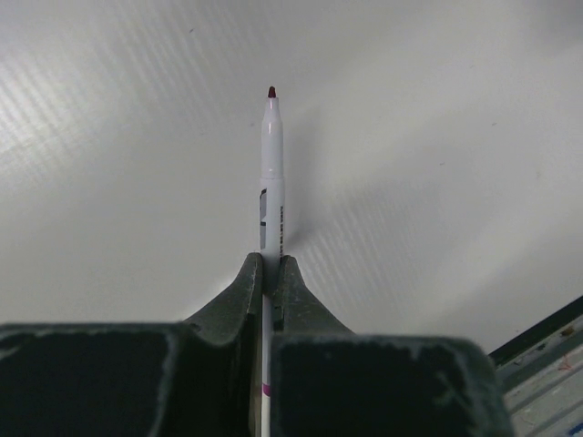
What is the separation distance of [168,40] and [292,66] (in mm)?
57

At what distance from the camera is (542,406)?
0.818 feet

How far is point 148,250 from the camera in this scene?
0.560 feet

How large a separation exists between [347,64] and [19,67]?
0.143 m

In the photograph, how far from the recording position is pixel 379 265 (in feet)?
0.651

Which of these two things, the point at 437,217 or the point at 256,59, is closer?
the point at 256,59

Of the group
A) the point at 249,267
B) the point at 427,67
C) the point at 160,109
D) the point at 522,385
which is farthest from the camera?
the point at 522,385

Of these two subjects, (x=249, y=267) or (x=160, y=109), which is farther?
(x=160, y=109)

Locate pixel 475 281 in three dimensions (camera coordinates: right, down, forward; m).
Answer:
(0.113, 0.037, 0.215)

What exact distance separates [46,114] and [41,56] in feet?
0.075

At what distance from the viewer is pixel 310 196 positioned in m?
0.182

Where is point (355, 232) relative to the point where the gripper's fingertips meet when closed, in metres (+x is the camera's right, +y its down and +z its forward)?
(0.034, -0.013, 0.042)

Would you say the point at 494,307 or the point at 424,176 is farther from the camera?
the point at 494,307

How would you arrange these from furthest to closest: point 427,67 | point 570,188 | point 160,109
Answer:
point 570,188 → point 427,67 → point 160,109

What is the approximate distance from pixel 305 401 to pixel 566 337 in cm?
30.2

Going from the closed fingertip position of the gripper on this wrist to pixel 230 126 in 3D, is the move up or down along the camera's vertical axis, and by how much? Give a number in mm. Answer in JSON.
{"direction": "up", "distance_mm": 63}

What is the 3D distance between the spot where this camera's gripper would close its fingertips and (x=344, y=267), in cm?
5.3

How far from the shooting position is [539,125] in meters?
0.203

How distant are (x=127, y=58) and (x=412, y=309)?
196 millimetres

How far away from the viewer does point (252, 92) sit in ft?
0.547

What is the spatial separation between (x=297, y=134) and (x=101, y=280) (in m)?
0.118

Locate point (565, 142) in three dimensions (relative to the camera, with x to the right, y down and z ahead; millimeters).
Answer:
(163, -47, 209)

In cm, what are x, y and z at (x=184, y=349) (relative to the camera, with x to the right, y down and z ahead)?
(-1.1, 1.3, 3.6)

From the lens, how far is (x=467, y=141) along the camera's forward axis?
0.642 feet

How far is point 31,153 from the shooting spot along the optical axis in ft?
0.501

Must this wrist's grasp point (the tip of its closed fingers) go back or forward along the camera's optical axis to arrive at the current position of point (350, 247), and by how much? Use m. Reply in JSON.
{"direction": "forward", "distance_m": 0.043}

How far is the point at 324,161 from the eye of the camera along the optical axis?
180 millimetres
